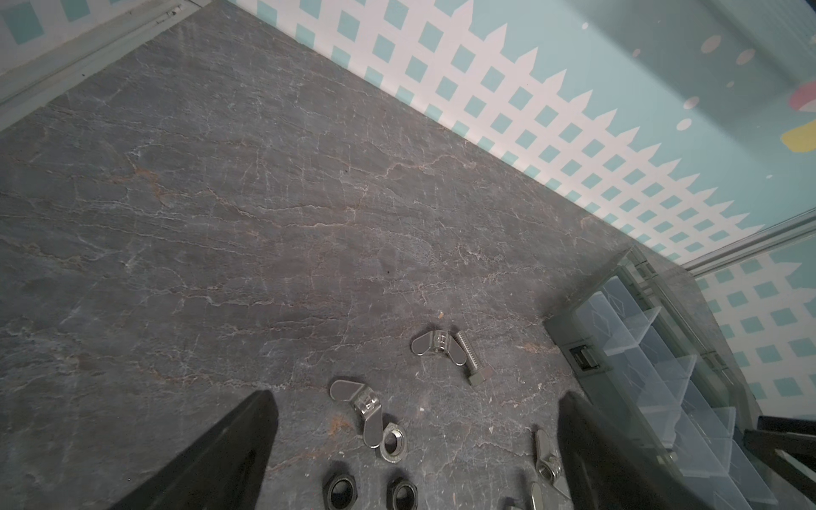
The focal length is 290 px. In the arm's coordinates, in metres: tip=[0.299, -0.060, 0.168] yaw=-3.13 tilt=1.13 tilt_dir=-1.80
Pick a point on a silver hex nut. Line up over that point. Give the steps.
Silver hex nut: at (392, 442)
Going straight down, the gripper lands at: (314, 437)
Gap right in the picture ≈ 0.063 m
Gap up in the picture ≈ -0.002 m
Picture right, in the arm's axes = (cos(yaw), sin(yaw)) = (cos(-3.13), sin(-3.13)) = (-1.000, -0.012)
Picture up, in the arm's axes = (-sin(yaw), cos(yaw)) = (0.012, -1.000)
Move = gap right · picture right + gap up · picture up = 0.063 · (-1.000, -0.012) + (-0.002) · (0.012, -1.000) = (-0.063, 0.001) m
New position = tip + move = (0.299, -0.060) + (-0.063, 0.001) = (0.236, -0.059) m
Length of the move = √((-0.063)² + 0.001²) = 0.063 m
Already lined up (within 0.02 m)? 0.063 ≥ 0.02, so no
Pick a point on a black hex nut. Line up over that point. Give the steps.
Black hex nut: at (338, 490)
Going straight down, the gripper lands at: (314, 437)
Gap right in the picture ≈ 0.021 m
Gap up in the picture ≈ -0.029 m
Picture right, in the arm's axes = (cos(yaw), sin(yaw)) = (cos(-3.13), sin(-3.13)) = (-1.000, -0.012)
Picture up, in the arm's axes = (-sin(yaw), cos(yaw)) = (0.012, -1.000)
Move = gap right · picture right + gap up · picture up = 0.021 · (-1.000, -0.012) + (-0.029) · (0.012, -1.000) = (-0.021, 0.029) m
New position = tip + move = (0.299, -0.060) + (-0.021, 0.029) = (0.278, -0.031) m
Length of the move = √((-0.021)² + 0.029²) = 0.036 m
Already lined up (within 0.02 m)? 0.036 ≥ 0.02, so no
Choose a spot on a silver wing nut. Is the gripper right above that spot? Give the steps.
Silver wing nut: at (362, 408)
Going straight down, the gripper lands at: (314, 437)
Gap right in the picture ≈ 0.030 m
Gap up in the picture ≈ 0.019 m
Picture right, in the arm's axes = (cos(yaw), sin(yaw)) = (cos(-3.13), sin(-3.13)) = (-1.000, -0.012)
Picture up, in the arm's axes = (-sin(yaw), cos(yaw)) = (0.012, -1.000)
Move = gap right · picture right + gap up · picture up = 0.030 · (-1.000, -0.012) + 0.019 · (0.012, -1.000) = (-0.030, -0.019) m
New position = tip + move = (0.299, -0.060) + (-0.030, -0.019) = (0.269, -0.079) m
Length of the move = √((-0.030)² + (-0.019)²) = 0.036 m
Lined up (within 0.02 m)? 0.036 ≥ 0.02, so no
